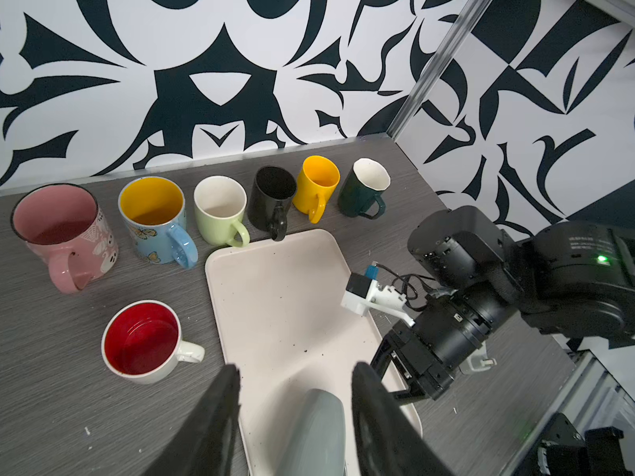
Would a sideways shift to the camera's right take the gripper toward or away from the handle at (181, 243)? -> away from
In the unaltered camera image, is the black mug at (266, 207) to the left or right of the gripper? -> left
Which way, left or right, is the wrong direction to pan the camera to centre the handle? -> right
